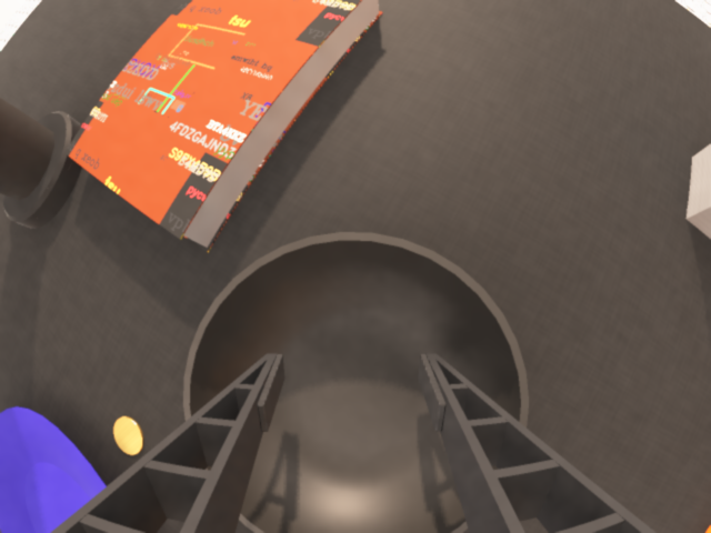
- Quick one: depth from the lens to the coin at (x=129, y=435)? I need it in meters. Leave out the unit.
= 0.158
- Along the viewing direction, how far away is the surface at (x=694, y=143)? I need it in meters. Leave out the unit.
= 0.157
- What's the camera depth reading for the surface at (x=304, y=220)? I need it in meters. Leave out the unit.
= 0.172
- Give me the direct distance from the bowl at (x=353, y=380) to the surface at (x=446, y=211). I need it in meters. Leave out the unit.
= 0.087
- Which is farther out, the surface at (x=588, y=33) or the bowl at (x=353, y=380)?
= surface at (x=588, y=33)
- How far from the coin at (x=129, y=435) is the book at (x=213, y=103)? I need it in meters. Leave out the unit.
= 0.182
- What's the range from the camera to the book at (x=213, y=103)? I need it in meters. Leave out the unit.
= 0.161
